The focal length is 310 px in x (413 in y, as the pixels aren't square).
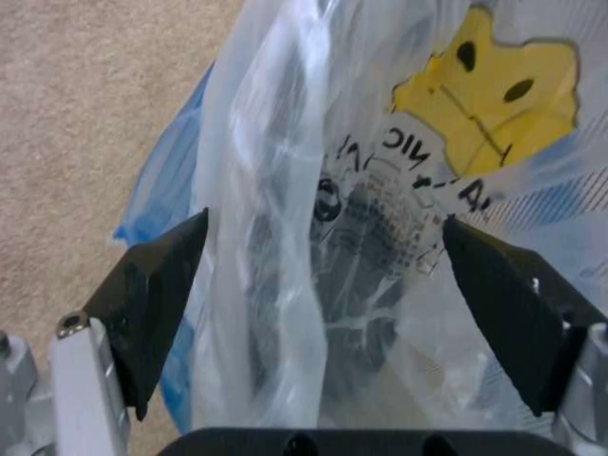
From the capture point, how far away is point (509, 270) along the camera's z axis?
9.1cm

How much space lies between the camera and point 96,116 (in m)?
0.351

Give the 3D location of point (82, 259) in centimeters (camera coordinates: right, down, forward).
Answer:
(-23.9, 2.3, 32.8)

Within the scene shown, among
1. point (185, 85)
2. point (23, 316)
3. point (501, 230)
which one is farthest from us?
point (185, 85)

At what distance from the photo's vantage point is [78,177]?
1.109 ft

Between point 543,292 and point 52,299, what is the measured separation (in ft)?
1.311

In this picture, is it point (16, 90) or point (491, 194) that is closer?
point (491, 194)

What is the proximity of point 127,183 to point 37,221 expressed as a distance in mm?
91

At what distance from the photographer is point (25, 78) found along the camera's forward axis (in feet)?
1.100

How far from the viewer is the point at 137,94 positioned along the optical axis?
14.40 inches

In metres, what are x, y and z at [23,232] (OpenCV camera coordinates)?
(-0.293, 0.000, 0.318)

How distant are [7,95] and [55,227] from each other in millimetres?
119

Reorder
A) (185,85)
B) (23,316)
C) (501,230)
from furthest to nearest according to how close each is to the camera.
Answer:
1. (185,85)
2. (23,316)
3. (501,230)

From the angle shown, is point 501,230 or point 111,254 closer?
point 501,230

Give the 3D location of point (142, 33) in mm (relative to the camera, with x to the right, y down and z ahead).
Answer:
(-200, -183, 376)

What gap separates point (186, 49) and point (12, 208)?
0.231 meters

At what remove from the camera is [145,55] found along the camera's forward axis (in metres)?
0.374

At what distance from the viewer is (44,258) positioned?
320 millimetres

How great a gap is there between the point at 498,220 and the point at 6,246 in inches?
17.73

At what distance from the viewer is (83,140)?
1.129ft

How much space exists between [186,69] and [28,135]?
0.177 meters

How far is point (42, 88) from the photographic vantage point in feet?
1.110

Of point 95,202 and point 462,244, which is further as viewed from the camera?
point 95,202
